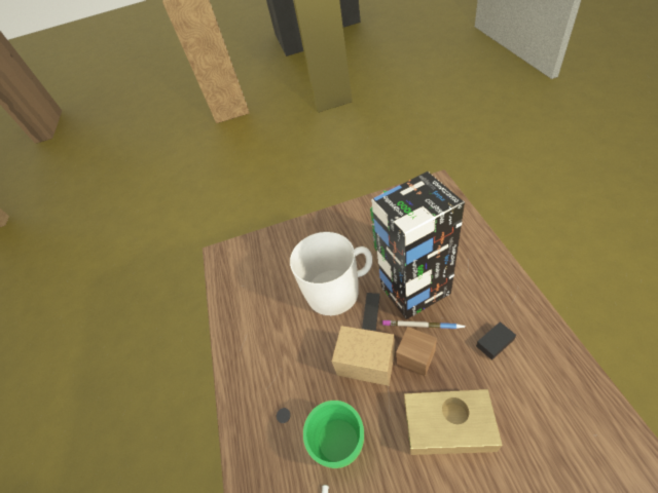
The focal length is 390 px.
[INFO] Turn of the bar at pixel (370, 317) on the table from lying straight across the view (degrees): 80
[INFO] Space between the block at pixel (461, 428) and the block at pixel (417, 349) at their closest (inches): 1.3
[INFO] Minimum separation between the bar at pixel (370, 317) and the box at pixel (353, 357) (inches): 0.6
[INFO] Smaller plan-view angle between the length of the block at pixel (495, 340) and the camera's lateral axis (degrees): 36
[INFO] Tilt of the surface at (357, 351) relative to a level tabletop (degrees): 0
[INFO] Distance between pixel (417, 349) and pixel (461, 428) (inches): 4.1
